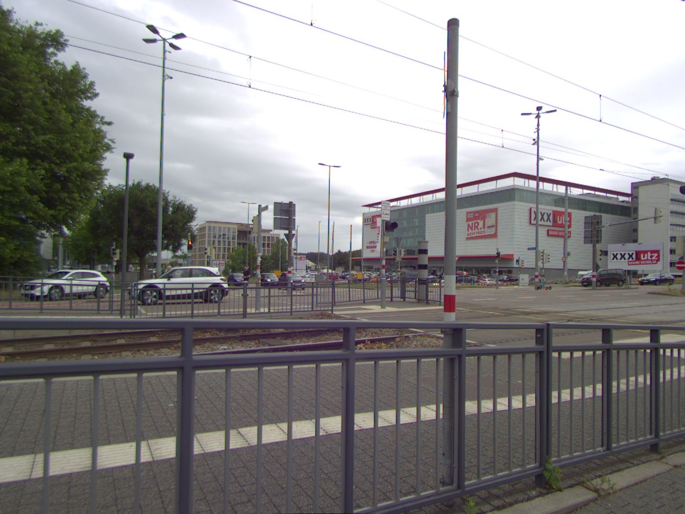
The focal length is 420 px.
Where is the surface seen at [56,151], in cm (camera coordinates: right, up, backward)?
(-1738, 613, -2502)

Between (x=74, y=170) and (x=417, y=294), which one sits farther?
(x=74, y=170)

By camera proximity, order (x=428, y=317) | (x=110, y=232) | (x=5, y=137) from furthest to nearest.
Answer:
1. (x=110, y=232)
2. (x=5, y=137)
3. (x=428, y=317)

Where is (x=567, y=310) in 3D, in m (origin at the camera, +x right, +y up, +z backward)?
(7.36, -1.68, -14.11)

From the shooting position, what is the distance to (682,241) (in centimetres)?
2760

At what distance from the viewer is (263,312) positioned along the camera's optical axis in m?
11.9

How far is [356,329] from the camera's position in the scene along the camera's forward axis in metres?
9.90

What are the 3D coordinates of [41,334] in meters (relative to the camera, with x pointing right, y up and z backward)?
(-6.03, -1.48, -8.21)

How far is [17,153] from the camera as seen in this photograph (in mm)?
25343

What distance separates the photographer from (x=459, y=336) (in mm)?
8701

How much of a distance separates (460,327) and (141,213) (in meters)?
41.0

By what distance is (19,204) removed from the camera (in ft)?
77.7

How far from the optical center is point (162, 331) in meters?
9.35

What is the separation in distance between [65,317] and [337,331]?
6737 mm

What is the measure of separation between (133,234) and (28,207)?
62.8 feet

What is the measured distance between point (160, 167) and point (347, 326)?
18082mm

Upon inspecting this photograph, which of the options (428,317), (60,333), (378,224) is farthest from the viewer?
(378,224)

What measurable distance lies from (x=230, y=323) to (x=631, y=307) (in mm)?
14007

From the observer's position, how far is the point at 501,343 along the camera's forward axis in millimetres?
8032

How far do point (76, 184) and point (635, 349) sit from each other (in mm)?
29482

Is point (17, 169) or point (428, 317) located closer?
point (428, 317)

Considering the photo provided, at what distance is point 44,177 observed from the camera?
79.4 ft
